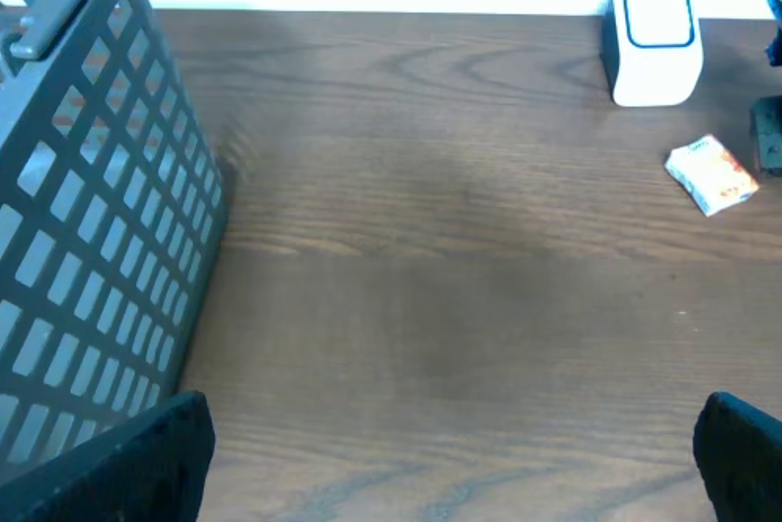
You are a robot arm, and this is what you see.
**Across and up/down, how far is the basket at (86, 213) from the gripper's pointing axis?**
Left: 7.7 in, then down: 1.4 in

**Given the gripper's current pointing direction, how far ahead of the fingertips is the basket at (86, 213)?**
Approx. 7.1 in

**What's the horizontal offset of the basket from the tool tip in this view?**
Left: 7.7 in

